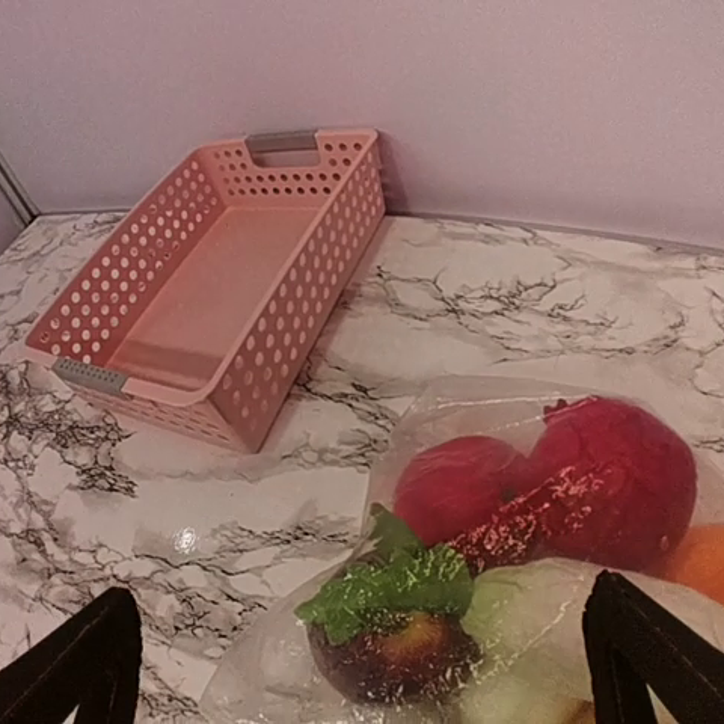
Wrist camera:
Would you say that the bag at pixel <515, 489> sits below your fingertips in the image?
No.
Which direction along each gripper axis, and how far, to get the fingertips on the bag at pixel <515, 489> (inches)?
Right: 2.5 in / down: 1.8 in / forward: 3.6 in.
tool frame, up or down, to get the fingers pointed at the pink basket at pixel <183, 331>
Down.
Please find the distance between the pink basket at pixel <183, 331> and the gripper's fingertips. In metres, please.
0.383 m.
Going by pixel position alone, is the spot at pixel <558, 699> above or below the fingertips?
Below.
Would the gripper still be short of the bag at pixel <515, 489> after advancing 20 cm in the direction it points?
No.
